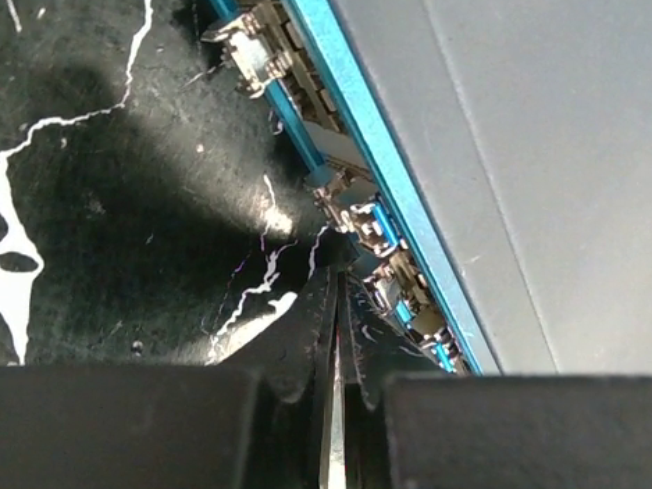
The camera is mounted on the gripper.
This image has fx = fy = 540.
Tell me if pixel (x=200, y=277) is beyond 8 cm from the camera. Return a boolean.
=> true
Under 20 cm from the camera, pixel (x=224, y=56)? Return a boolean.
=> true
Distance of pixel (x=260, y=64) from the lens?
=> 10.1 cm
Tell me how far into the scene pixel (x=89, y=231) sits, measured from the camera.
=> 11.6 cm
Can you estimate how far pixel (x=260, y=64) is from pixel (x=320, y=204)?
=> 3.7 cm
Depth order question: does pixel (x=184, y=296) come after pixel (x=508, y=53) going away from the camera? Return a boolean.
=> true
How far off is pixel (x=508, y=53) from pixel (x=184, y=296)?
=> 9.1 cm
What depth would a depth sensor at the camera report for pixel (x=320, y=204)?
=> 12.6 cm
